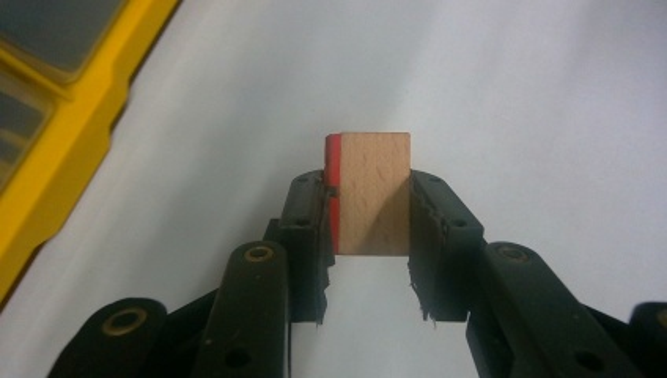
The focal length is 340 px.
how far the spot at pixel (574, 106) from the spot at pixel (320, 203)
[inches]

approximately 7.0 in

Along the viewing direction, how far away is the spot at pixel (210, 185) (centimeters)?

approximately 17.1 cm

